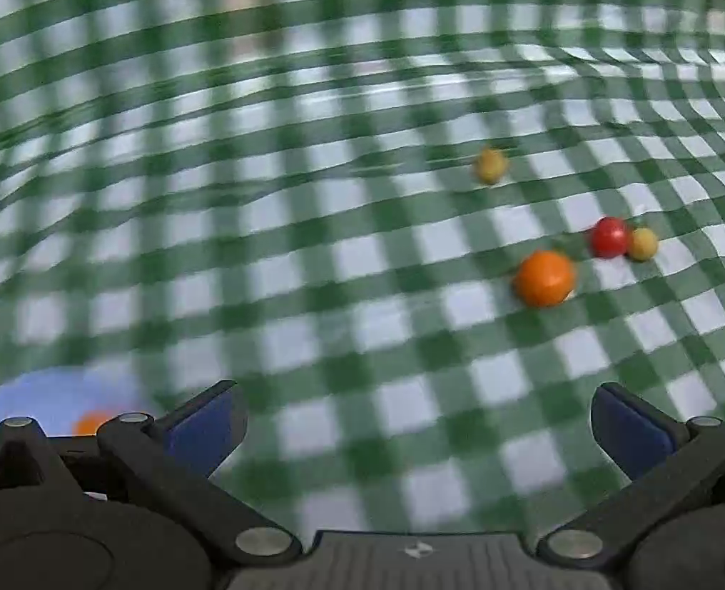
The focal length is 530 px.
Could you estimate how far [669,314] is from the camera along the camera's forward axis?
1.119 ft

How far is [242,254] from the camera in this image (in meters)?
0.38

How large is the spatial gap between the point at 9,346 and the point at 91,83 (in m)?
0.29

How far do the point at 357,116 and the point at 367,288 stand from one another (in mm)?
185

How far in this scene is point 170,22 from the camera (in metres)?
0.45

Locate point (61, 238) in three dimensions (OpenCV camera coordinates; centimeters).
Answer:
(-24.6, -4.1, 38.1)

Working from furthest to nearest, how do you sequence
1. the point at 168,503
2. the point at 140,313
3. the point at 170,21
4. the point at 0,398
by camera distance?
the point at 170,21 → the point at 140,313 → the point at 0,398 → the point at 168,503

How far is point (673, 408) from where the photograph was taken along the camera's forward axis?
11.74 inches

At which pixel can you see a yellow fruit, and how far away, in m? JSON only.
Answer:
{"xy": [643, 244], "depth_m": 0.365}

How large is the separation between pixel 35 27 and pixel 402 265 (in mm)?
434

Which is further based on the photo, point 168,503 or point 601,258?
point 601,258

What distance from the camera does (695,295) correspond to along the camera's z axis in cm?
34.9

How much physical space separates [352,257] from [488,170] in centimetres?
13.3

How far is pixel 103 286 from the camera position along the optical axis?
0.36 meters

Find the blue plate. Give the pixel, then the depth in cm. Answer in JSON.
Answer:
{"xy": [38, 393], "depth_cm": 29.6}

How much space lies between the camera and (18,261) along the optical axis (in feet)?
1.20

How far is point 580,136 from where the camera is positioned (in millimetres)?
448

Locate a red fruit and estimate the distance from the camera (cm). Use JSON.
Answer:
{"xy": [609, 237], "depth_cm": 36.7}

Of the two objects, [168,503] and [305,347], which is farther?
[305,347]

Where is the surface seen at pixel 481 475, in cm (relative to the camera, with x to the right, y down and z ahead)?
(6.6, 10.4, 28.7)
